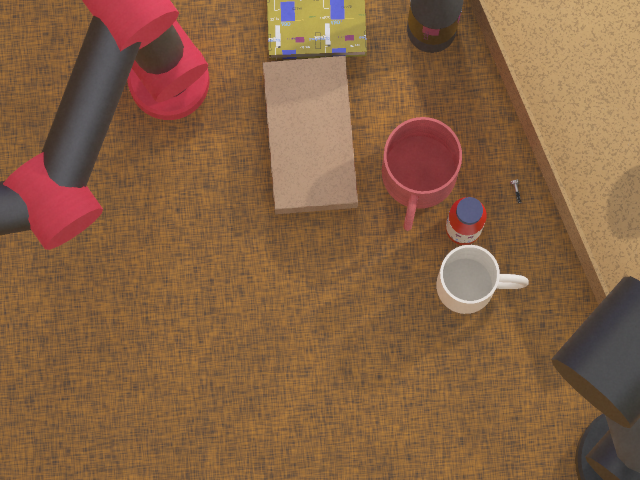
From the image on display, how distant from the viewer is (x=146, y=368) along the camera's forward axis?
2.815 meters

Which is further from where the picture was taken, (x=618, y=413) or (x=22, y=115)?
(x=22, y=115)

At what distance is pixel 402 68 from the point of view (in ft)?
9.429

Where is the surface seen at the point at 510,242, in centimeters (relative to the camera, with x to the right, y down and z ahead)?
(22.6, 0.3, 284.0)

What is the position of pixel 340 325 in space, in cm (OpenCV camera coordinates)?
(2.4, 10.1, 282.3)

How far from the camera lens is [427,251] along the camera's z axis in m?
2.838

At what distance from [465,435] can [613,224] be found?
0.308m

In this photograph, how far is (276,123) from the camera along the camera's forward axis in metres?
2.828

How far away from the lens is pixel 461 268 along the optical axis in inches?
111.43

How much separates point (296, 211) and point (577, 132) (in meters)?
0.350

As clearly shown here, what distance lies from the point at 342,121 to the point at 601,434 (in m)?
0.476

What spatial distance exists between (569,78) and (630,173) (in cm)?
13.6

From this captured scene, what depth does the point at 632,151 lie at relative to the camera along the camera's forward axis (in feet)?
9.365

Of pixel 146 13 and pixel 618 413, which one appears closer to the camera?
pixel 618 413

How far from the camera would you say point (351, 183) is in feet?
9.239

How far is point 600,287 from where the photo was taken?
2.768m

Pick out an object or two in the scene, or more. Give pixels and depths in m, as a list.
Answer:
- bottle (465, 221): 2.724 m
- mug (421, 164): 2.851 m

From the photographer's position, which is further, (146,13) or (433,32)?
(433,32)
